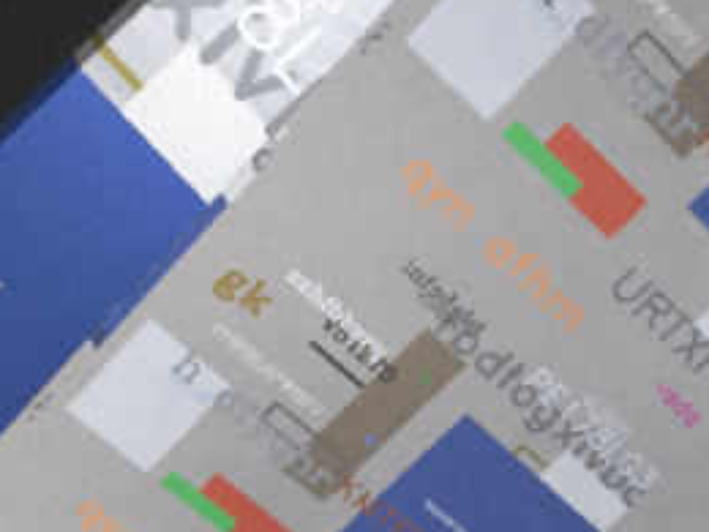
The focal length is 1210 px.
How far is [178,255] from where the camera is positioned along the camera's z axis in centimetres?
15.5

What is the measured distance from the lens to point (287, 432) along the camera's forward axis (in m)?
0.161

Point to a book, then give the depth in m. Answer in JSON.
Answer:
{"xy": [508, 506], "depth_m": 0.160}

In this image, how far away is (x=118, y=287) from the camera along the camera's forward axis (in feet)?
0.563

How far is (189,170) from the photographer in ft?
0.542

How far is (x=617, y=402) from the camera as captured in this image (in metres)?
0.154

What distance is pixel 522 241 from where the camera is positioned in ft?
0.489

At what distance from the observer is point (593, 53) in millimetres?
141
